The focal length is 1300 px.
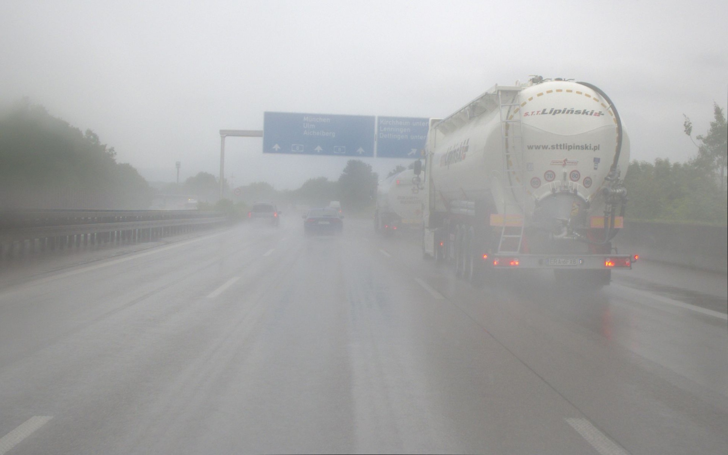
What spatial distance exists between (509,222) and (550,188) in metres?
0.91

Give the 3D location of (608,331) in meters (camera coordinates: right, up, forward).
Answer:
(3.98, -1.73, 20.96)

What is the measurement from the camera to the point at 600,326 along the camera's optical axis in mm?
21268

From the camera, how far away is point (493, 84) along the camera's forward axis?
21.2 m

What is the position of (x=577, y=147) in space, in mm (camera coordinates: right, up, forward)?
(3479, 1204, 20955)

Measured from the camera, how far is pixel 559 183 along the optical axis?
2101cm

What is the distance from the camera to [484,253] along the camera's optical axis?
21.3m

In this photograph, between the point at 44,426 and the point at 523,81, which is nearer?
the point at 44,426

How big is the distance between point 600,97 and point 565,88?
0.58 meters

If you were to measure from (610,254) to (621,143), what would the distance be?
6.03 ft

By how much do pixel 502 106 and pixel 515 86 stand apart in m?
0.39

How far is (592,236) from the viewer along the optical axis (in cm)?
2135

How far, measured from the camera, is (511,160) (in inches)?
842

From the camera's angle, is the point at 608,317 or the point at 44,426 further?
the point at 608,317

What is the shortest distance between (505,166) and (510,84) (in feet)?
4.37

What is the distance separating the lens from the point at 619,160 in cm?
2106

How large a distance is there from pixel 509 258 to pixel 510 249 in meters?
0.15

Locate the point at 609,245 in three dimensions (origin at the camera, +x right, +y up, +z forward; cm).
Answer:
(407, -37, 2134)

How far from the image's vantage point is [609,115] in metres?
21.0

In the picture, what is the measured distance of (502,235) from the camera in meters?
21.4

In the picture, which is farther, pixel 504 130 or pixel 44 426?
pixel 504 130
